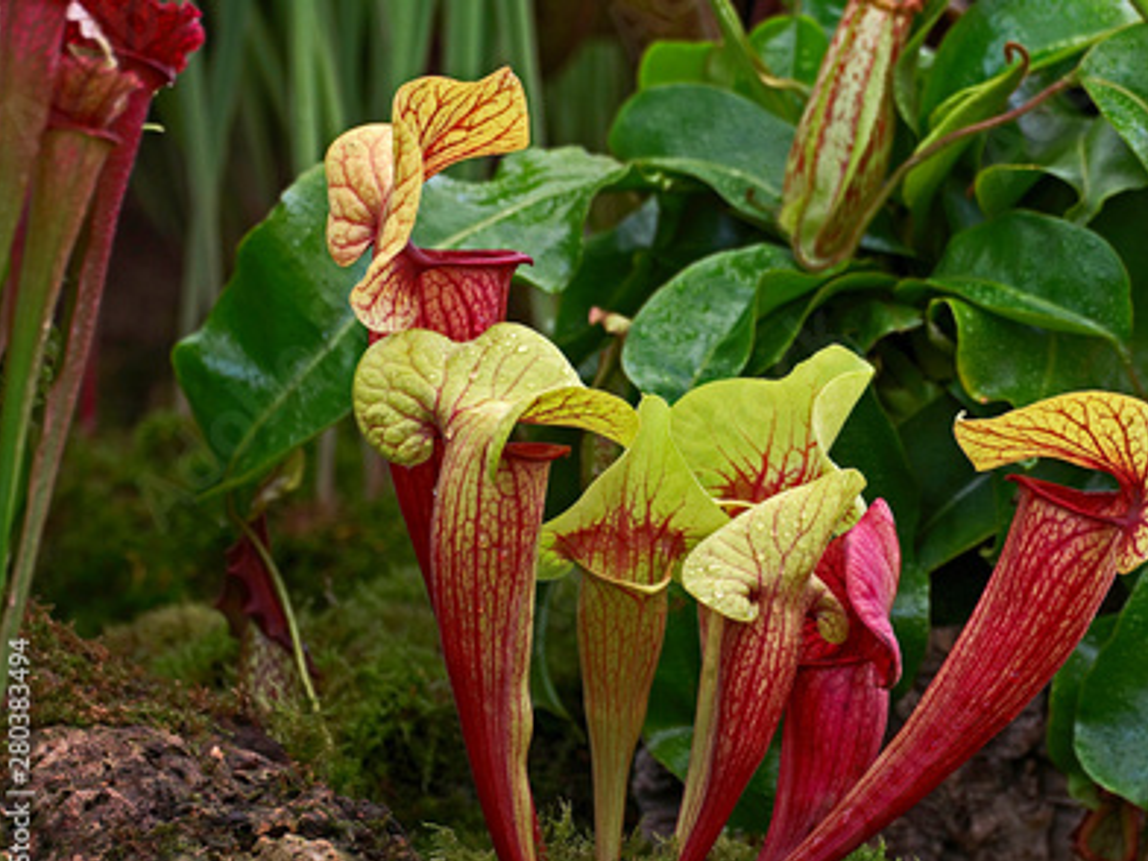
How far is the green leaf located at (308, 308) away from the pitcher plant cluster located at (695, 534)?
0.179 m.

How far is point (92, 139) away from point (736, 153)?
0.270 m.

How far is point (654, 347) away from point (1099, 748)?
0.181 m.

